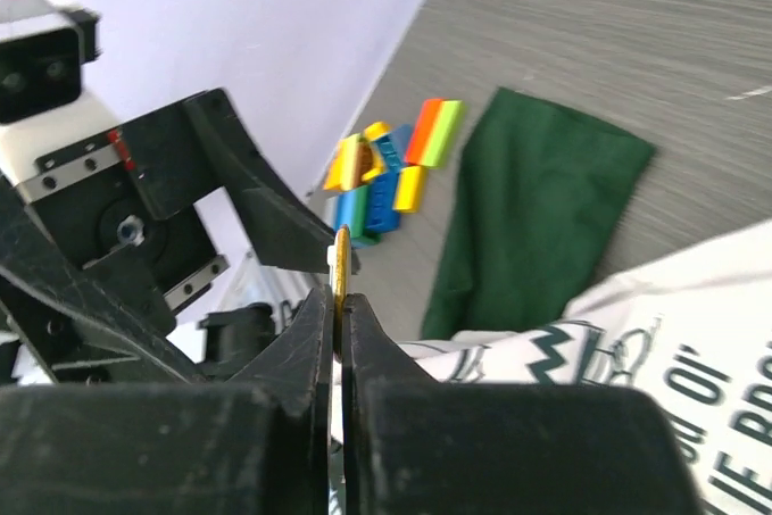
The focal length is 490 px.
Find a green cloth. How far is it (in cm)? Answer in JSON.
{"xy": [553, 163], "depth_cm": 40.4}
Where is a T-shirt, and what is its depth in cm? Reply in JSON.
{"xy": [699, 330], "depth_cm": 29.6}
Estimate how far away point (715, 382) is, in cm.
28.2
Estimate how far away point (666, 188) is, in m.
0.342
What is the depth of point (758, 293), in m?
0.274
